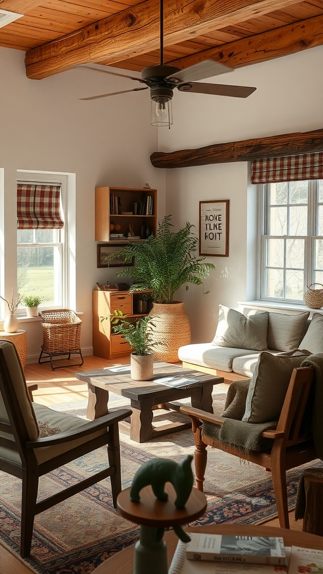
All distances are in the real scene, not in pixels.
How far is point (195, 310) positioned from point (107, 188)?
1.94 m

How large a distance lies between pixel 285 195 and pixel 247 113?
1046mm

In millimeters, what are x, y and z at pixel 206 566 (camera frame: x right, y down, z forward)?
(132, 818, 1706)

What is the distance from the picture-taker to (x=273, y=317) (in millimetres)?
5961

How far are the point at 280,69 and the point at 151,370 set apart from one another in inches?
147

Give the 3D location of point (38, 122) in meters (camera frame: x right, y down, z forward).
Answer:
(-1.41, -1.89, 6.71)

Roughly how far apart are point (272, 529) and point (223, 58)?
18.9ft

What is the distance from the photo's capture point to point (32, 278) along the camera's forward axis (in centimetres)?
706

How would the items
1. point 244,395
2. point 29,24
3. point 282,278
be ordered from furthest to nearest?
point 282,278 → point 29,24 → point 244,395

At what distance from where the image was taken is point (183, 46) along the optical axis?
259 inches

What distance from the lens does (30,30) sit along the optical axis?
5.88 m

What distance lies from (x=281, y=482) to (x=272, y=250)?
14.0ft

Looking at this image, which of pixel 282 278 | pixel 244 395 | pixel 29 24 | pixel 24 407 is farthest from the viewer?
pixel 282 278

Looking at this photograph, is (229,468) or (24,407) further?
(229,468)

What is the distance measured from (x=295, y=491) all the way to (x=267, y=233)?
394 centimetres

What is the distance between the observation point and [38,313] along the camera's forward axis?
684cm

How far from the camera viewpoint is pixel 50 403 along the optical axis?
5324 millimetres

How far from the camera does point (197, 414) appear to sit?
3299 millimetres

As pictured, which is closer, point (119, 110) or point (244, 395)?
point (244, 395)

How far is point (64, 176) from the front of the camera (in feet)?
23.6

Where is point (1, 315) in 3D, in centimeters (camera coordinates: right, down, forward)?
(-185, 33, 675)

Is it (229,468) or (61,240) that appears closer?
(229,468)

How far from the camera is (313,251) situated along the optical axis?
21.0 feet
